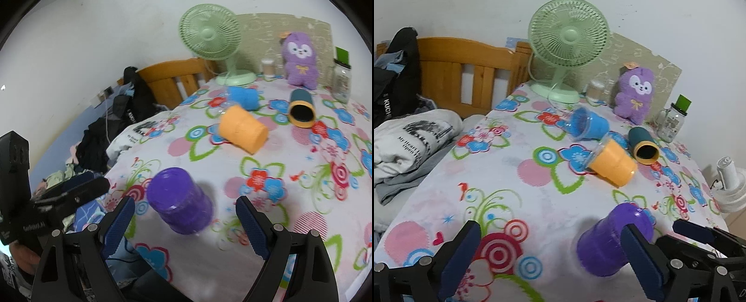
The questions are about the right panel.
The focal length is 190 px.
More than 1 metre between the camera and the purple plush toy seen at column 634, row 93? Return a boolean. false
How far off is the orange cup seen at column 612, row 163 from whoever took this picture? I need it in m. 0.297 metres
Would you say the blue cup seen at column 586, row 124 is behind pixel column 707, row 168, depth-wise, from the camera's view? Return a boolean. false
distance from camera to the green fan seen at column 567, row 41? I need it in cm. 42.5 centimetres
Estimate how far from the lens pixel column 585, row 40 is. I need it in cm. 42.8 centimetres
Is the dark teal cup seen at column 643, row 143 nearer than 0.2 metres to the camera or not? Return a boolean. false
